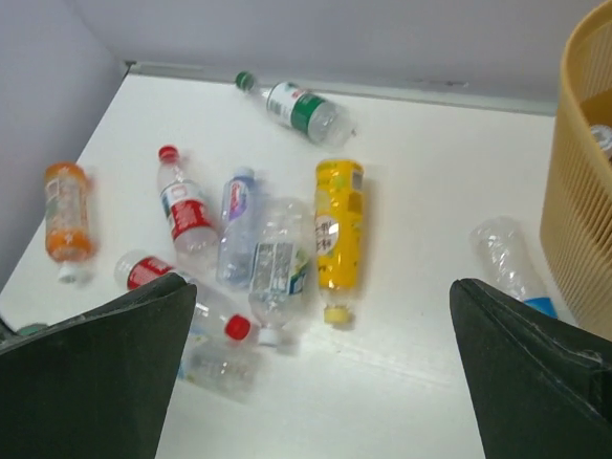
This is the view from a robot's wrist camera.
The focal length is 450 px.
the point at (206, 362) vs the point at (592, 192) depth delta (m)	0.301
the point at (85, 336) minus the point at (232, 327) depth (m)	-0.506
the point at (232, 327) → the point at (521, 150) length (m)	0.458
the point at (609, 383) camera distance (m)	0.065
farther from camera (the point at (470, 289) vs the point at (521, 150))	point at (521, 150)
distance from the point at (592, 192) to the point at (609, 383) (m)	0.289
